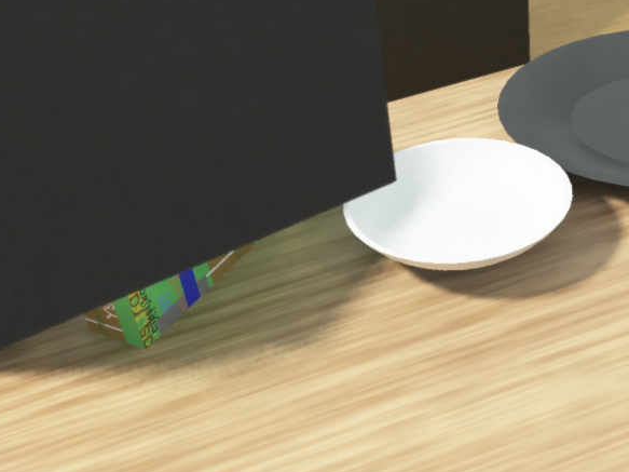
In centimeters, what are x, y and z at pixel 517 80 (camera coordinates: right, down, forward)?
(13.1, -10.0, 59.8)

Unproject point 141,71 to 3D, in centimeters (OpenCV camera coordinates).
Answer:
(-4.0, -3.8, 21.6)

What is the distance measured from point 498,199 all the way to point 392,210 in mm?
59

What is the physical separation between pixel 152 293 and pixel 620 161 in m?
0.270

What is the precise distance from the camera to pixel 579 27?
2.817 meters

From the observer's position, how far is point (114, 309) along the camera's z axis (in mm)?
453

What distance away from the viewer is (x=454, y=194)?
523 millimetres

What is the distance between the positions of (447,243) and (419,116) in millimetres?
152

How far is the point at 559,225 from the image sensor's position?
0.491 meters

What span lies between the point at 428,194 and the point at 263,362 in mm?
148

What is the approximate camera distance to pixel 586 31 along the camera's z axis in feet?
9.135

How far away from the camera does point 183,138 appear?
0.229 metres

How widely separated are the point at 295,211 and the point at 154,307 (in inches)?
8.65

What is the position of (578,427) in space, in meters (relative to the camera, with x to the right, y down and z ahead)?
(0.107, 0.077, 0.376)

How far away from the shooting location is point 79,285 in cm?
23.4

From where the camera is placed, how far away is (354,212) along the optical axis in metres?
0.494

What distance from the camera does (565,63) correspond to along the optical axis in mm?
615
